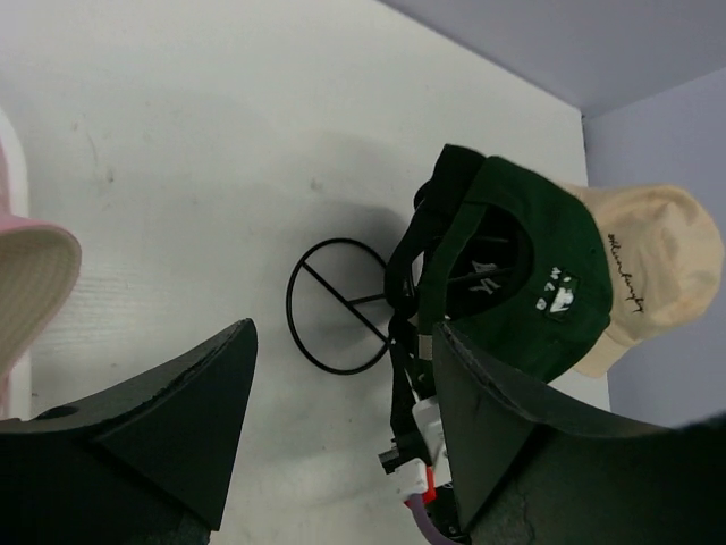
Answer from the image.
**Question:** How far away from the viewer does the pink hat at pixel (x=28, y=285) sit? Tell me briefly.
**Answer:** 22.7 cm.

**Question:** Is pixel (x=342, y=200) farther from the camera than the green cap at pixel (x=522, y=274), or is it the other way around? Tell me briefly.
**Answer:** Pixel (x=342, y=200).

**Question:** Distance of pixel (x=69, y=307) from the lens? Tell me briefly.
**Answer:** The depth is 32.5 cm.

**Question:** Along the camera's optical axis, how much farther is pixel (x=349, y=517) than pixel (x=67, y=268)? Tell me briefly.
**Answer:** Roughly 22.8 cm farther from the camera.

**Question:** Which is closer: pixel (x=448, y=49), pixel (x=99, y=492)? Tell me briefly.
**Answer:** Pixel (x=99, y=492) is the nearer one.

